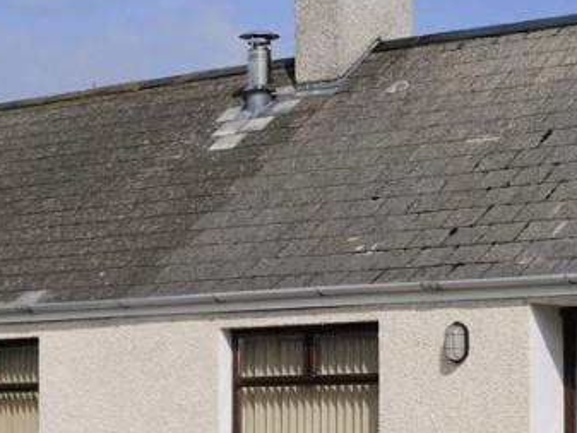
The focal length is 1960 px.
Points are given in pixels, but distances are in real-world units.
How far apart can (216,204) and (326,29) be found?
247cm

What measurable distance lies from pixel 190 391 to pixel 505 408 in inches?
122

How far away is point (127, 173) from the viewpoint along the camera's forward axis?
1861 cm

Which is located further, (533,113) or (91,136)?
(91,136)

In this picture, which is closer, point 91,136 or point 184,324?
point 184,324

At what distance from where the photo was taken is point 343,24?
18.6 meters

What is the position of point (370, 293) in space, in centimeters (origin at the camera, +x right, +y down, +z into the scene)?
(62, 58, 1483)

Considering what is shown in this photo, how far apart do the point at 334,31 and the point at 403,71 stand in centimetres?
100

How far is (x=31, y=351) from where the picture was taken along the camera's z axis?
57.8ft

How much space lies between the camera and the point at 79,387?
55.3 ft

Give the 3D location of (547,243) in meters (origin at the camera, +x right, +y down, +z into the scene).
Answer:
(1.87, 0.20, 14.14)

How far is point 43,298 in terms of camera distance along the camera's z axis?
17.2 m

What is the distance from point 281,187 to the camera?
16.9 m

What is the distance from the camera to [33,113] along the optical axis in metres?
21.0

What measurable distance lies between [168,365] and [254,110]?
3.41 meters

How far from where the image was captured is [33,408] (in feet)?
57.6

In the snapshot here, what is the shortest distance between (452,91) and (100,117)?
464 centimetres

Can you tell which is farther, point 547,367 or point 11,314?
point 11,314

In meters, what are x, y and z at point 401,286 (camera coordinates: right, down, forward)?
(0.84, 0.52, 14.58)

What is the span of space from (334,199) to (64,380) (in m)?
2.90

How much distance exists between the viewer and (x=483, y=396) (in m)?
14.2
